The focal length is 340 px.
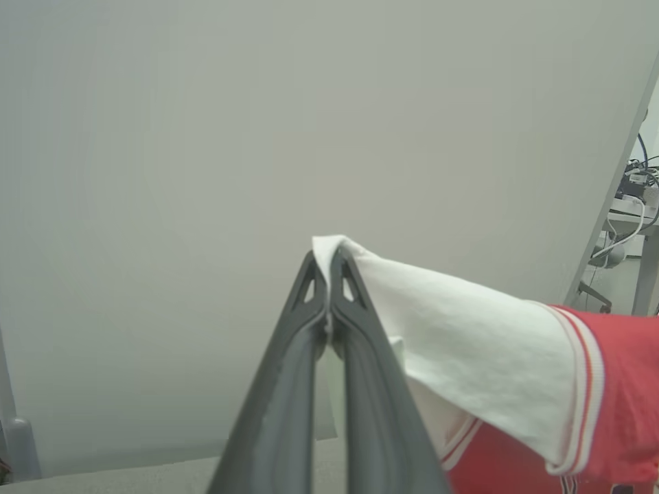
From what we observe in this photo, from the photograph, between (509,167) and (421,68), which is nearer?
(421,68)

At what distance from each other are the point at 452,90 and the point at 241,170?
1.301 feet

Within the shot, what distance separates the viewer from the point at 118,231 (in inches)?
20.75

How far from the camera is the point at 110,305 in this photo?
0.56 m

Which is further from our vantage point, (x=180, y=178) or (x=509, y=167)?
(x=509, y=167)

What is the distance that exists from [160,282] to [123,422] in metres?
0.32

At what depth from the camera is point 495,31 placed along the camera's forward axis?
576 millimetres

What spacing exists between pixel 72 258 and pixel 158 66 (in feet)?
1.10

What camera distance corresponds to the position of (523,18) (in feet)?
1.91

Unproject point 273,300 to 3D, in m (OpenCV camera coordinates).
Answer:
(-0.107, 0.101, 0.638)

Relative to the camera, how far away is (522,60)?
0.61 m

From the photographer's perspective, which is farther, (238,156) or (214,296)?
(214,296)

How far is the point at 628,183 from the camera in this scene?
114.2 centimetres

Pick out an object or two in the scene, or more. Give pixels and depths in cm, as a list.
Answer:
- pale partition panel [221, 138]: 52.1 cm

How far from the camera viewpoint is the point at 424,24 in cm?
54.2

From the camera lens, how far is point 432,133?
60.9 cm

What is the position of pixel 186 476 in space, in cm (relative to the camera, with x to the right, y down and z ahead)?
(-20.3, 32.7, 46.8)

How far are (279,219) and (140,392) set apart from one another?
0.43 m
